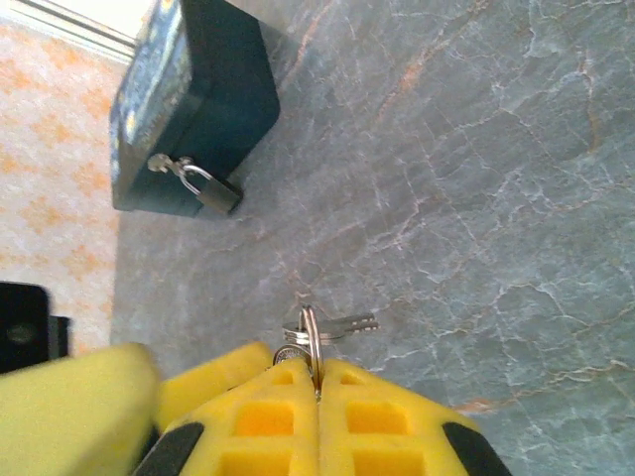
Of the point at x=280, y=284 and the point at x=63, y=52, the camera is farther from the point at x=63, y=52.
Comparing the point at x=439, y=63 and the point at x=83, y=58, the smaller distance from the camera belongs to the point at x=439, y=63.
Between the point at x=61, y=139 and the point at x=482, y=98, the one that lies farther from the camera is the point at x=61, y=139.
Along the camera's viewing axis, the point at x=375, y=46 is 23.3 cm out.
